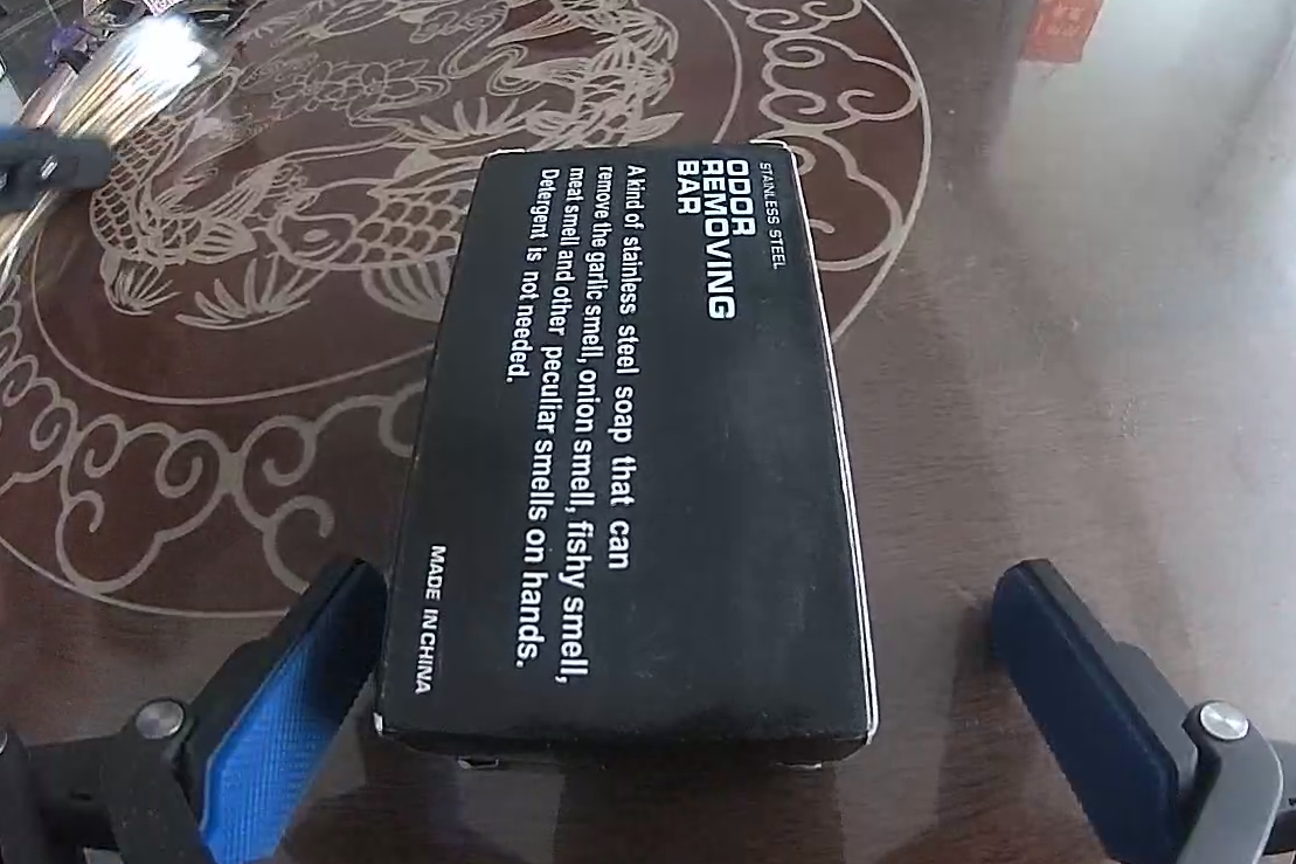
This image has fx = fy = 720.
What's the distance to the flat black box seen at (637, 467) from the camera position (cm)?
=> 9.7 centimetres.
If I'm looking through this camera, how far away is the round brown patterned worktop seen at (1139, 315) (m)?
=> 0.151 metres.
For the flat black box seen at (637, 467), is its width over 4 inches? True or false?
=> False.
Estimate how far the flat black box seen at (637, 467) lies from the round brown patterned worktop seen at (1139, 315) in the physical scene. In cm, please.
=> 13.2 centimetres.
